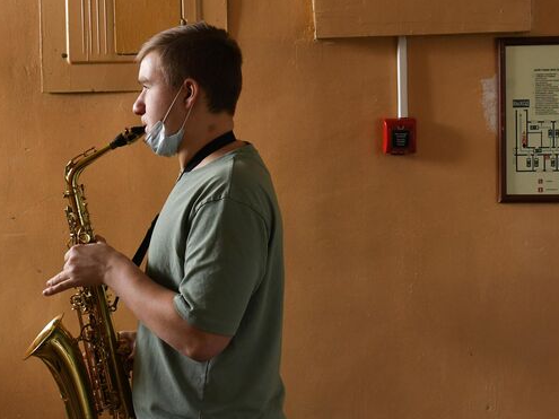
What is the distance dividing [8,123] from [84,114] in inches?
9.0

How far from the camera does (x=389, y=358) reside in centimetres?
206

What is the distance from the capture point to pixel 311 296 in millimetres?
2057

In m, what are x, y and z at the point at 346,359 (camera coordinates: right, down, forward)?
(0.20, 0.45, 2.06)

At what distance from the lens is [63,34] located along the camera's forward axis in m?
2.06

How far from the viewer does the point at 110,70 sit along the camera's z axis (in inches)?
81.0

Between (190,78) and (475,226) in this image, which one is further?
(475,226)

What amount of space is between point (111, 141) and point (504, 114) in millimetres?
1127

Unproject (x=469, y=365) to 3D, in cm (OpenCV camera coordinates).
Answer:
(56, 46, 205)

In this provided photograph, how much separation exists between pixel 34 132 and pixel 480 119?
4.35 ft

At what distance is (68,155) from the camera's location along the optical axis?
6.81 ft

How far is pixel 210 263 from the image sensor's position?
1251 mm

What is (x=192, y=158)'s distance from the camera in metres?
1.44

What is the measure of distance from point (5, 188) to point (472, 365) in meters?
1.49

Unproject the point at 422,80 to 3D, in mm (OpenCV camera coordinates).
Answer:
(424, -381, 2037)

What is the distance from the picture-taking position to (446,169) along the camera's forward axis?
204 centimetres

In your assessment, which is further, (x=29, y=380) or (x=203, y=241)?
(x=29, y=380)

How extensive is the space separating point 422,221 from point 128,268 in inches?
38.6

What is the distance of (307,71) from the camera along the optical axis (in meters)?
2.04

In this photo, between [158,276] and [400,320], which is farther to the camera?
[400,320]

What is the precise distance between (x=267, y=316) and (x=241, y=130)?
792mm
